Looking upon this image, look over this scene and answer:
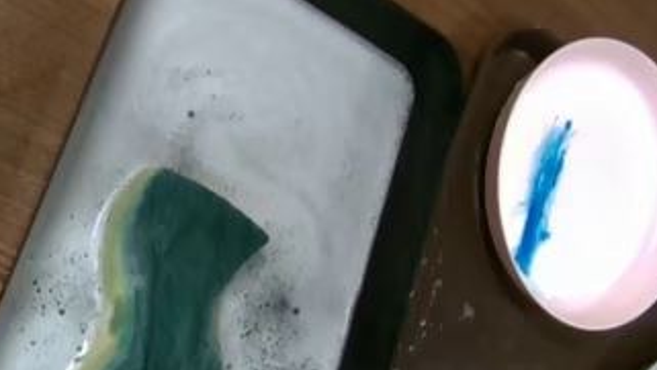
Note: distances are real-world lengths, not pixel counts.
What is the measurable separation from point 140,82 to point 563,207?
295mm

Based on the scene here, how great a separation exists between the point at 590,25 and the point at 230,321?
1.143ft

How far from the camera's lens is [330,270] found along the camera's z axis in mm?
350

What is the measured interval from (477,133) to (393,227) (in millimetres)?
96

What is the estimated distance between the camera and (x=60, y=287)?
270 millimetres

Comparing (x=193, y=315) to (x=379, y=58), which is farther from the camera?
(x=379, y=58)

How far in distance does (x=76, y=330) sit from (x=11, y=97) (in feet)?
0.34

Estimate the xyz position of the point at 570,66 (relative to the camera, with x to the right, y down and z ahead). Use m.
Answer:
(0.153, -0.077, 0.465)

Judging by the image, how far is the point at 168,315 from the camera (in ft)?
0.95

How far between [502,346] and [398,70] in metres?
0.18

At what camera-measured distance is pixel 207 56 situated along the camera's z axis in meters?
0.32

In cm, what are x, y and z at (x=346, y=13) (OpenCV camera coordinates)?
(0.8, -9.3, 36.8)

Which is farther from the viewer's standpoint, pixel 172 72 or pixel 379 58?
pixel 379 58

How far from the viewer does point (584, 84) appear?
475 mm

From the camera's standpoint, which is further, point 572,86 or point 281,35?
point 572,86

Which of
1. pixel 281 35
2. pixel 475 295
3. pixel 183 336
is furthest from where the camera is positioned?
pixel 475 295

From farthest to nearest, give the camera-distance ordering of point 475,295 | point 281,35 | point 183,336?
point 475,295 > point 281,35 > point 183,336

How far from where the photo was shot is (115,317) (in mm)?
280

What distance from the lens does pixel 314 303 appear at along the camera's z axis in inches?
13.47

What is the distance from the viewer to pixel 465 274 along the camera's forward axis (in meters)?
0.41

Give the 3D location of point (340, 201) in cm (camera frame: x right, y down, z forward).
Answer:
(0.5, 0.9, 35.8)

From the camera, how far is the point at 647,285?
1.598 ft

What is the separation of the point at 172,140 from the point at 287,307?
101mm
